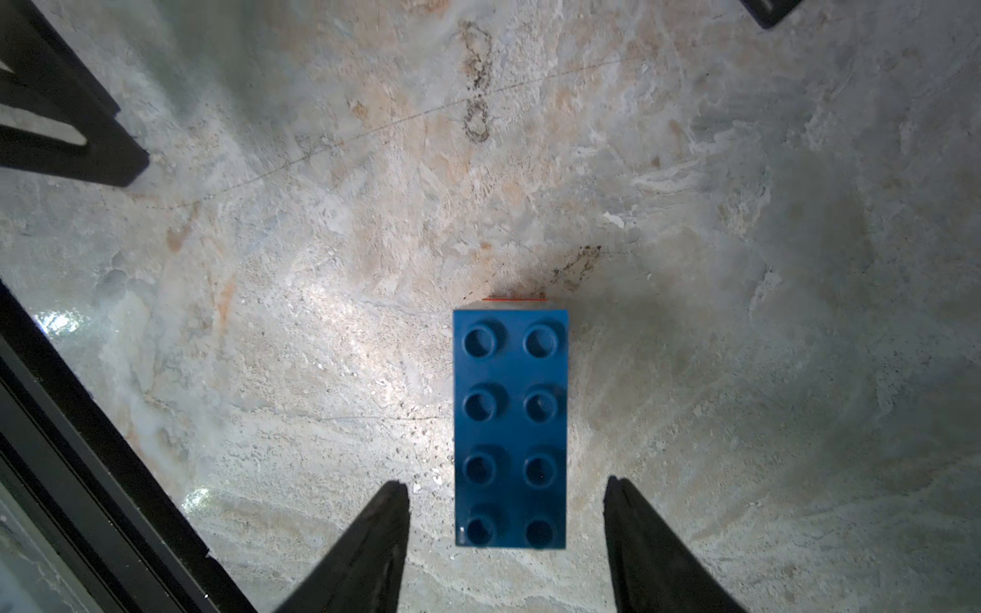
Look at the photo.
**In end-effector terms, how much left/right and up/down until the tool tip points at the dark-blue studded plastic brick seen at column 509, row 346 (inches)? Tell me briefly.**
Roughly 0.1 in to the right and 1.3 in up.

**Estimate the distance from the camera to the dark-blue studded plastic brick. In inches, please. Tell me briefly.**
I'd say 4.0 in.

